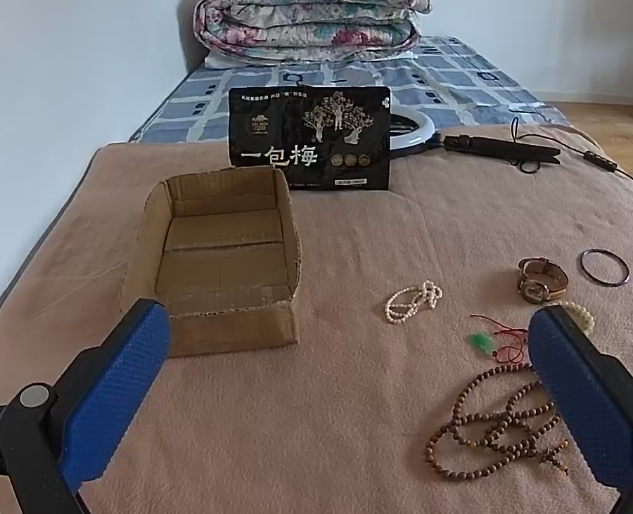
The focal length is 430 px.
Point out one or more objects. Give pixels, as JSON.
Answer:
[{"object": "wooden bead necklace", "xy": [498, 425]}]

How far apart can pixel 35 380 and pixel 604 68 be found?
242.1cm

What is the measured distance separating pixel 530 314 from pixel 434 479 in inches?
8.34

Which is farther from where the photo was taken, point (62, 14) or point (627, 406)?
point (62, 14)

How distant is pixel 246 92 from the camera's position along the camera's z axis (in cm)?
58.3

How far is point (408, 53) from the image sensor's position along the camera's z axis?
1315mm

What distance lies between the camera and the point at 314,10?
3.794 feet

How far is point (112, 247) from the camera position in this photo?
0.537 m

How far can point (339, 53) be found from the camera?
1245mm

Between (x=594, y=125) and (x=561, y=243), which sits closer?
(x=561, y=243)

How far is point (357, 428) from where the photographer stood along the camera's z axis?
1.120 feet

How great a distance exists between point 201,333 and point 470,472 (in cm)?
25.4

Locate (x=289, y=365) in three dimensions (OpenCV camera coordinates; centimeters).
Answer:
(-2.6, 10.1, 39.6)

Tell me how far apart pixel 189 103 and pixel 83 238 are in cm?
58.9

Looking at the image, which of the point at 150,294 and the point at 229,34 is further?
the point at 229,34

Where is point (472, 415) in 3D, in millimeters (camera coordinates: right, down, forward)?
(129, 139, 336)

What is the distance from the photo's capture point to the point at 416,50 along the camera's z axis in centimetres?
139.8

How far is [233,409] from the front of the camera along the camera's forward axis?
0.359 meters
